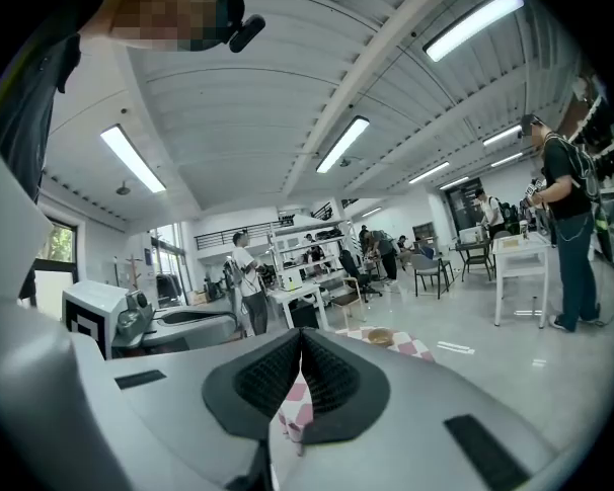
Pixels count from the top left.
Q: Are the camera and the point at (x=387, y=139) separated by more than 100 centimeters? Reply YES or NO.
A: YES
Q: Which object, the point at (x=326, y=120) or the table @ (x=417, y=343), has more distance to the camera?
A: point at (x=326, y=120)
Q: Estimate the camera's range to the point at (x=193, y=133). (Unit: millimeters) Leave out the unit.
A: 1297
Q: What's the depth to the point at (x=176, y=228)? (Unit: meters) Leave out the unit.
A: 5.381
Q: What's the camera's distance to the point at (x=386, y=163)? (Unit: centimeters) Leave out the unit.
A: 289.8
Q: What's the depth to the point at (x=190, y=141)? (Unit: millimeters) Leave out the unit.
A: 1390
